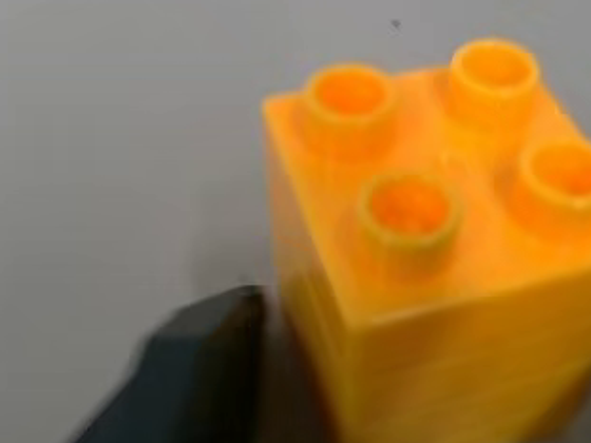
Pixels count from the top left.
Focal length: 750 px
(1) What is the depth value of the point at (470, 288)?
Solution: 0.067 metres or so.
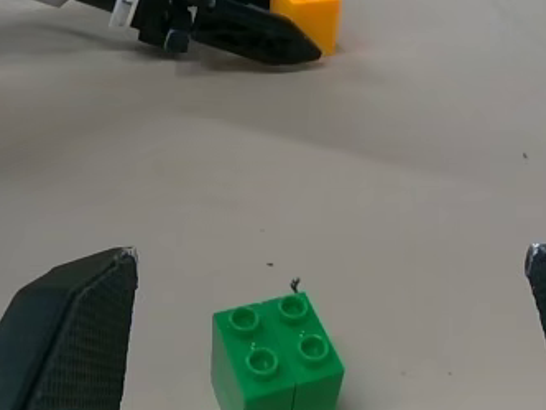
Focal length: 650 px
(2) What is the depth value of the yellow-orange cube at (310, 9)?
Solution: 0.356 metres or so.
